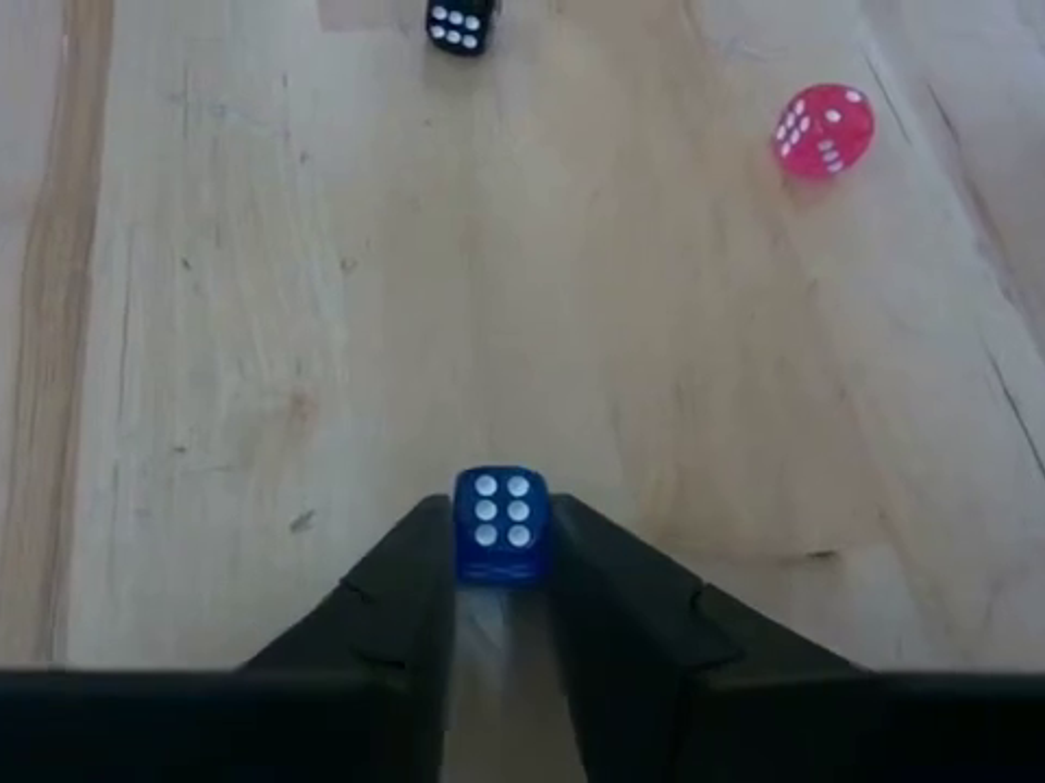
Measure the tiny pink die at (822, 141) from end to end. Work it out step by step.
Actual size ≈ 1.9 cm
Edge pixels: (822, 83), (822, 179)
Apparent size = 179 − 83 = 96 px
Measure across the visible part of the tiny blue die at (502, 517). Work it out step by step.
Actual size ≈ 1.7 cm
Edge pixels: (502, 466), (502, 583)
Apparent size = 583 − 466 = 117 px
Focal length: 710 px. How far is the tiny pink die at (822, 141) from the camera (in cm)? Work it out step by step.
Distance = focal length × actual size / apparent size = 710 × 1.9 / 96 = 14.1 cm
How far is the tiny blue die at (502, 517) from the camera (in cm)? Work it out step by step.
Distance = focal length × actual size / apparent size = 710 × 1.7 / 117 = 10.3 cm
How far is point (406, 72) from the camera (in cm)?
14.8
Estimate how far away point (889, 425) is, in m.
0.126
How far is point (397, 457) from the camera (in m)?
0.114
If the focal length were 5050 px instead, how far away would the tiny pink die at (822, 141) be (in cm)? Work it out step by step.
Distance = focal length × actual size / apparent size = 5050 × 1.9 / 96 = 99.9 cm
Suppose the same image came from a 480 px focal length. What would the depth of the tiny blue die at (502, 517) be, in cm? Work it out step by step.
Distance = focal length × actual size / apparent size = 480 × 1.7 / 117 = 7.0 cm
